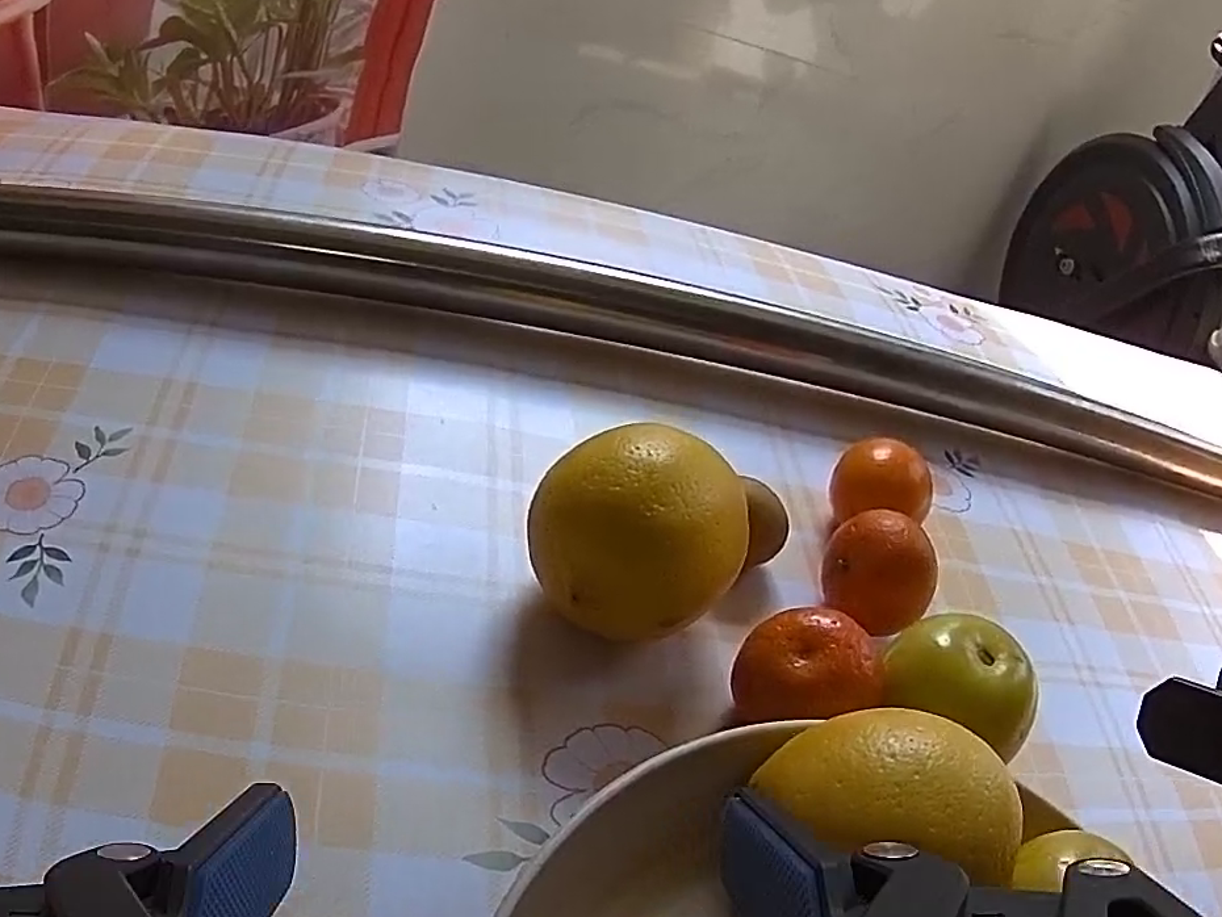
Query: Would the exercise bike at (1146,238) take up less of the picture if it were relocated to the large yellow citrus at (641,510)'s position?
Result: no
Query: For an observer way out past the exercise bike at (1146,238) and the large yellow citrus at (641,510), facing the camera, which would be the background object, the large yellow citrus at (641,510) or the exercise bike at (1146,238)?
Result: the large yellow citrus
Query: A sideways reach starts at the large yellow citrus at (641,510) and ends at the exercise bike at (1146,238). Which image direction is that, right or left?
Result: right
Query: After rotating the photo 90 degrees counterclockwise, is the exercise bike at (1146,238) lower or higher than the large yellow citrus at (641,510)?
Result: higher
